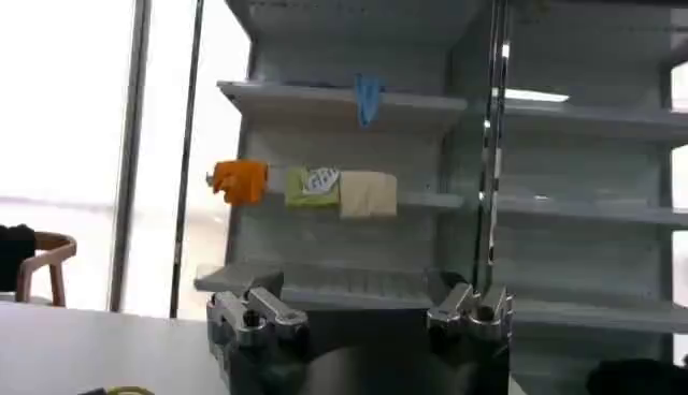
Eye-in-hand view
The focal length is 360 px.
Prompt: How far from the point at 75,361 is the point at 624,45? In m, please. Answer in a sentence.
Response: A straight line from the point at 624,45 to the point at 75,361 would be 1.83 metres long.

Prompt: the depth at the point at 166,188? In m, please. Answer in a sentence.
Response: From where the picture was taken, the point at 166,188 is about 1.86 metres away.

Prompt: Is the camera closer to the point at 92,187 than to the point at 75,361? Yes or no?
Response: no

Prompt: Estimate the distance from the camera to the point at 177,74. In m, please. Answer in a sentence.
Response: From the look of it, the point at 177,74 is 1.87 metres from the camera.

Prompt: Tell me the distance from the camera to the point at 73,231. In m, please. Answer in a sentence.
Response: The camera is separated from the point at 73,231 by 1.92 metres.

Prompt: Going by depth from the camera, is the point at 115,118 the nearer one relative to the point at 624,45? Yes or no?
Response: no

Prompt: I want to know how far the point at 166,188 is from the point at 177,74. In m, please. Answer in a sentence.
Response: A straight line from the point at 166,188 to the point at 177,74 would be 0.60 metres long.

